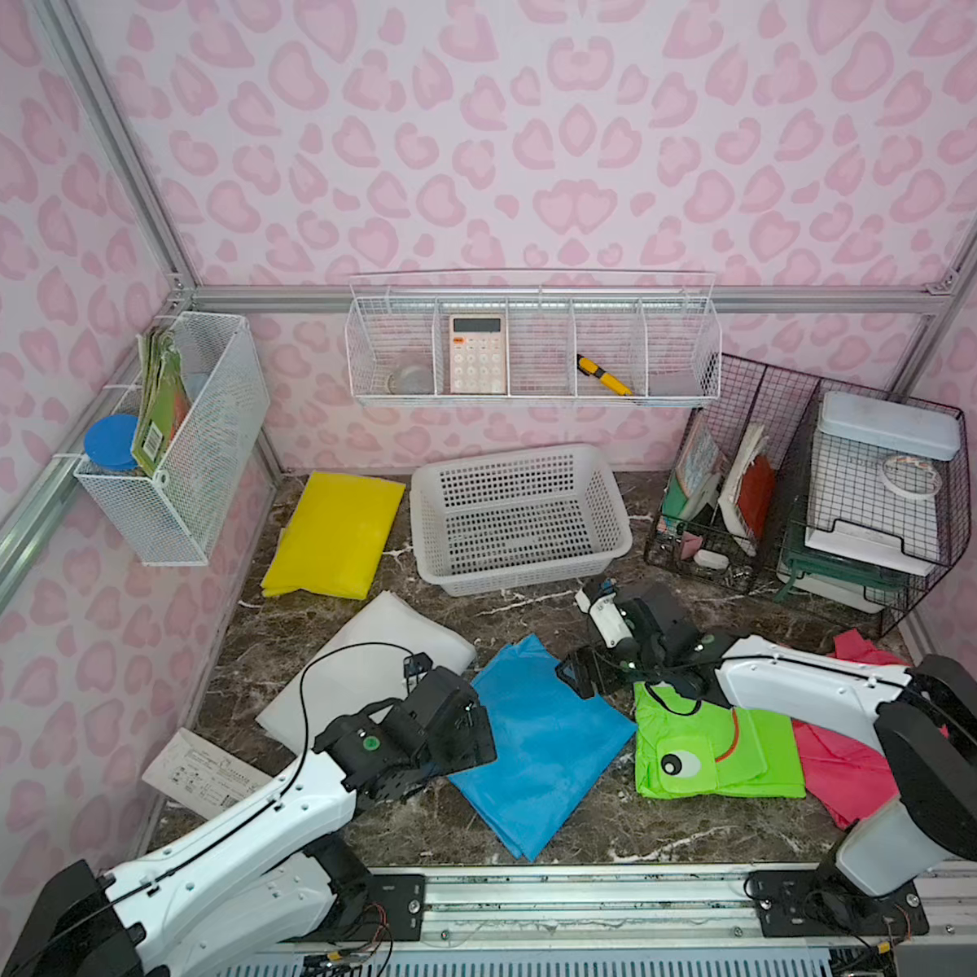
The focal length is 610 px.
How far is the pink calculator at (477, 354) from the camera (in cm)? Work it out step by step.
Edges: (477, 313), (477, 394)
Actual size ≈ 12.9 cm
Size in the image = 394 - 313 = 81 px
Depth = focal length · actual size / size in the image = 610 · 12.9 / 81 = 97.1 cm
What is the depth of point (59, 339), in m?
0.730
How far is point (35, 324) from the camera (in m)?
0.701
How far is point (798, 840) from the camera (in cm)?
80.0
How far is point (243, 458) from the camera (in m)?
0.908
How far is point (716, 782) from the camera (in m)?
0.819
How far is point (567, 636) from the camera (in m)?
0.994
